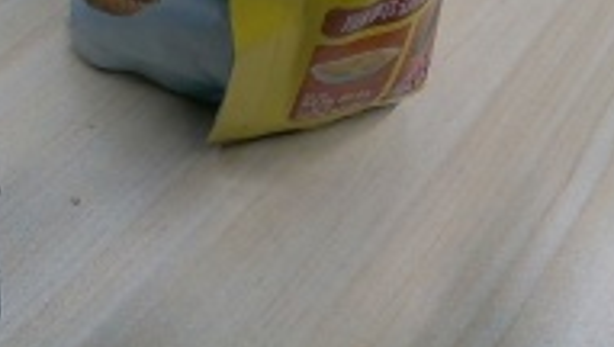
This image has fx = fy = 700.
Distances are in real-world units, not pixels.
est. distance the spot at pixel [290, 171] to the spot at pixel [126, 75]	4.1 centimeters.
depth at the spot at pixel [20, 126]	13.6 centimeters.
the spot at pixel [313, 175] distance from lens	14.1 centimeters.
